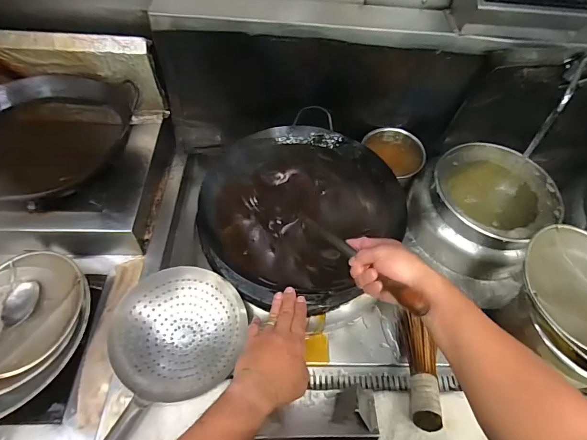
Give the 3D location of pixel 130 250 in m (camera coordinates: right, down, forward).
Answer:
(-0.433, 0.081, 0.969)

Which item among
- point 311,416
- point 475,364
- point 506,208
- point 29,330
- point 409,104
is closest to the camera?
point 475,364

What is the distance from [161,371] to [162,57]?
677 mm

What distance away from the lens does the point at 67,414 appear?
68.4 cm

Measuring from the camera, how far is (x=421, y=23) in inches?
35.29

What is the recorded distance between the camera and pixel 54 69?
91.3cm

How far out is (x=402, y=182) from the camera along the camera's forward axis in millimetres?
998

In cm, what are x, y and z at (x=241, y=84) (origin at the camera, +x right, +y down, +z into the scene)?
(-13.0, -34.3, 91.1)

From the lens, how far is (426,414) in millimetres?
621

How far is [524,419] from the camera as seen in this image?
0.37 metres

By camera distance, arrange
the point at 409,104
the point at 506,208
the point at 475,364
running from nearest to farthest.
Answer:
the point at 475,364
the point at 506,208
the point at 409,104

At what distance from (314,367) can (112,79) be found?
86.5 centimetres

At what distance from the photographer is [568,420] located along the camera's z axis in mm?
347

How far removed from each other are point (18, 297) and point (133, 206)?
0.918 ft

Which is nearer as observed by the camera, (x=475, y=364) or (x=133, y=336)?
(x=475, y=364)

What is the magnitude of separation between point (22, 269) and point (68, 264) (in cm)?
10.8

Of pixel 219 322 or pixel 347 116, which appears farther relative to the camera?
pixel 347 116

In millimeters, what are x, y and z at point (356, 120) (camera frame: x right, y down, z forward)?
(181, -288, 1027)

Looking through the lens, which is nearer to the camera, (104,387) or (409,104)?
(104,387)

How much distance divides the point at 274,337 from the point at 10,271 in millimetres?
619

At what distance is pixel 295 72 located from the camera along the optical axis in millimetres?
899

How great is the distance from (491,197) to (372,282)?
537mm

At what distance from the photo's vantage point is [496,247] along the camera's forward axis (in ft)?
2.67
